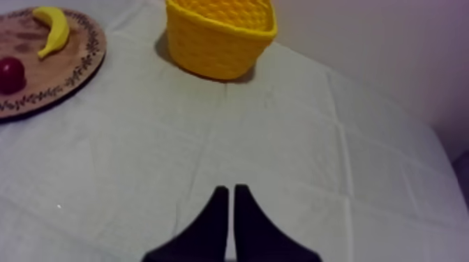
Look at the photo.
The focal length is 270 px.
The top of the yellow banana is 0.034 m above the table.
